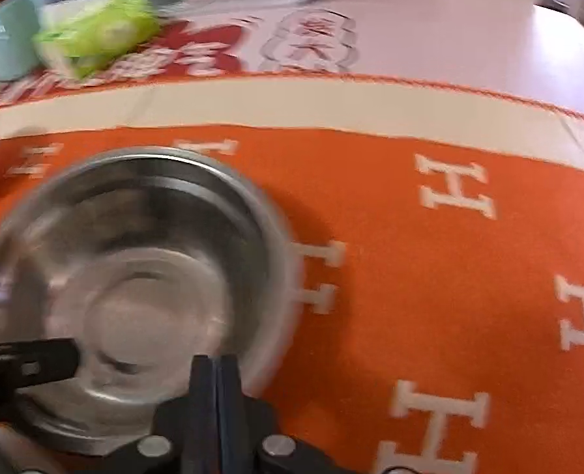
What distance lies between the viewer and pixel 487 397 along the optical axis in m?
0.159

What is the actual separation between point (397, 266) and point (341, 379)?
0.067 metres

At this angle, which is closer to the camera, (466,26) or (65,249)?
(65,249)

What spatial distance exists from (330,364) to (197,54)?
350 millimetres

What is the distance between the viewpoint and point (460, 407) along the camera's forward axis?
0.519ft

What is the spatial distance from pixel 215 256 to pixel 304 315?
2.05 inches

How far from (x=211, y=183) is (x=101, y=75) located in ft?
1.053

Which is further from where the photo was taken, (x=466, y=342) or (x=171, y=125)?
(x=171, y=125)

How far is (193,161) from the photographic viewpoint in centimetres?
18.6

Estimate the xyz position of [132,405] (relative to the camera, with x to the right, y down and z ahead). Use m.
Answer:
(-0.066, 0.073, 0.149)

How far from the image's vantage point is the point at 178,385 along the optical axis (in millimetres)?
160

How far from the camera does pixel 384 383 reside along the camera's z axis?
16.9cm

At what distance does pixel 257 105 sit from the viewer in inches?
12.14

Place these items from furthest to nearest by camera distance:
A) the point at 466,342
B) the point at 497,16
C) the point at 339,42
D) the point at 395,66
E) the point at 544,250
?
the point at 497,16, the point at 339,42, the point at 395,66, the point at 544,250, the point at 466,342

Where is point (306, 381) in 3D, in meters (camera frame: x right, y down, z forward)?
(0.008, 0.065, 0.173)

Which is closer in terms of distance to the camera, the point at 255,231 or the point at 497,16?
the point at 255,231

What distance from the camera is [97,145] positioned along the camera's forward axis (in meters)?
0.304

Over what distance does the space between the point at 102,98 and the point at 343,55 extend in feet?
0.796

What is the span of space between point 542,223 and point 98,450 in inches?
10.15

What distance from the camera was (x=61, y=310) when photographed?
171mm

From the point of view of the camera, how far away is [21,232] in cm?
16.3

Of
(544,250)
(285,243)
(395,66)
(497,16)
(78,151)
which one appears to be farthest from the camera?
(497,16)

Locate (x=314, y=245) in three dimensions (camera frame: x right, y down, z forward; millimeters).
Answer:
(12, 4, 219)
